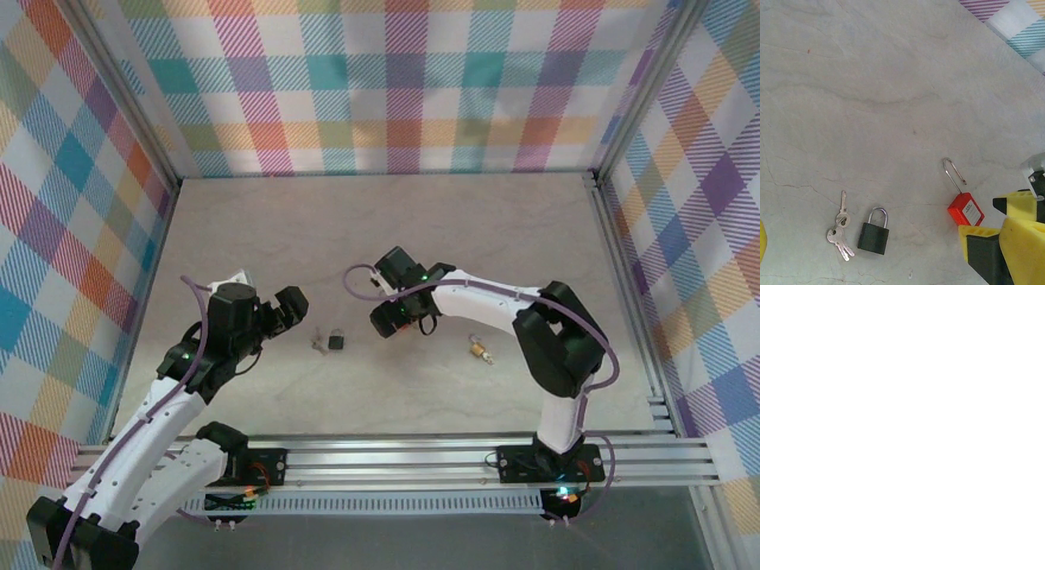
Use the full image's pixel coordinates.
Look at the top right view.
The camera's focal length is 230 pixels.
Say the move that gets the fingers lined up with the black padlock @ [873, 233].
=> Left 0.8 centimetres; down 13.2 centimetres.
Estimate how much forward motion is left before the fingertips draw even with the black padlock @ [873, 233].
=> 12.1 centimetres.
